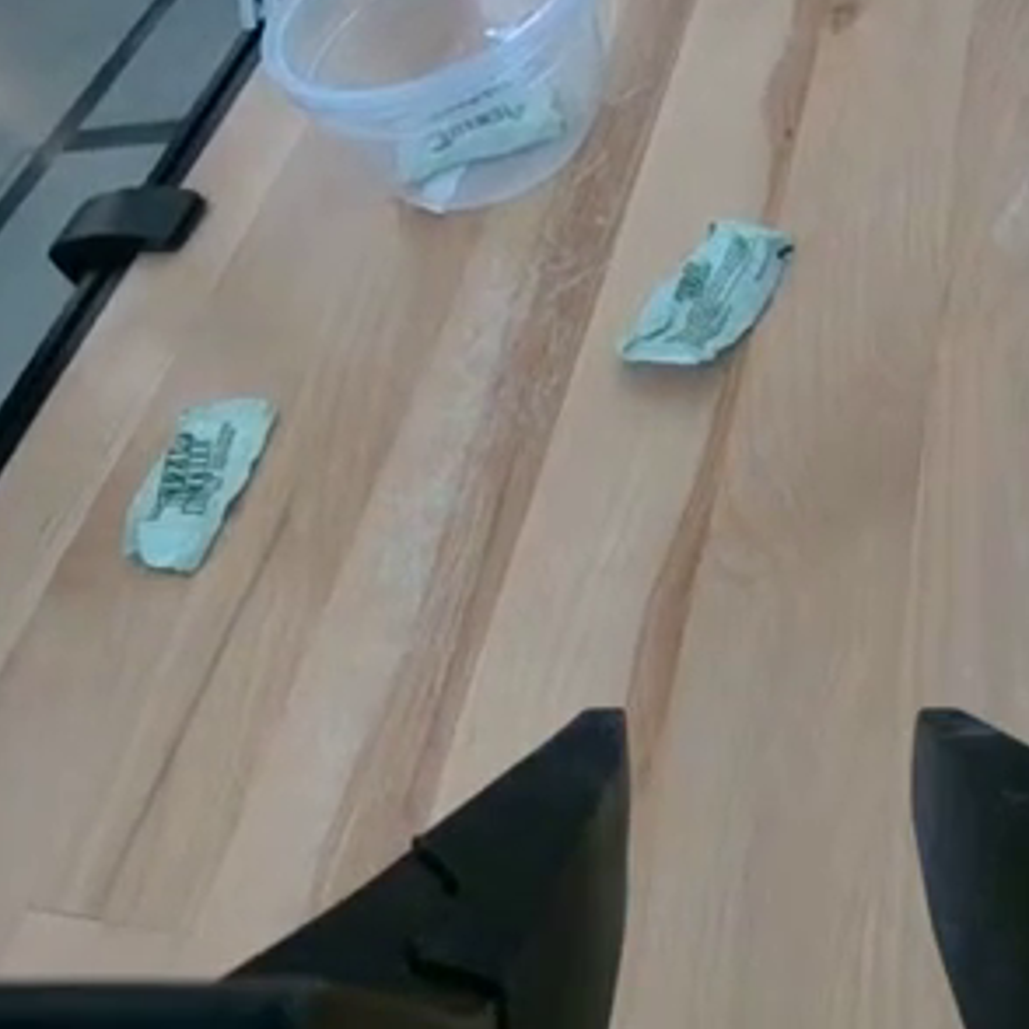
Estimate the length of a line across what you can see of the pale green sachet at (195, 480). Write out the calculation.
True size ≈ 5.4 cm
Endpoints: (150, 564), (238, 401)
Apparent size = √((238 - 150)² + (564 - 401)²) = 185 px
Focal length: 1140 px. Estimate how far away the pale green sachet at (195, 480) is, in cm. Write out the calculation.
Distance = focal length · true size / apparent size = 1140 · 5.4 / 185 = 33.3 cm
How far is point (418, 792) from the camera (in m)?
0.244
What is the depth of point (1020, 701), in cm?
21.9
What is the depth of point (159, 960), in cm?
23.9
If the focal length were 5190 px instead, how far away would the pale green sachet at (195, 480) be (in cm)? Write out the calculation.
Distance = focal length · true size / apparent size = 5190 · 5.4 / 185 = 151.5 cm
